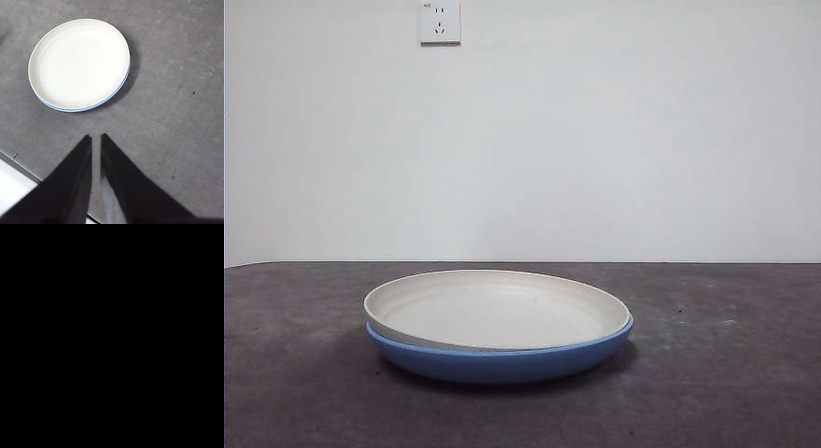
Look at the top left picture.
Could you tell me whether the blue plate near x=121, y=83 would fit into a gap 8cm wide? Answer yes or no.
no
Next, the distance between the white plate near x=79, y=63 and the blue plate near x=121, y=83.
around 10.9cm
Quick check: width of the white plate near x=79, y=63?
around 20.2cm
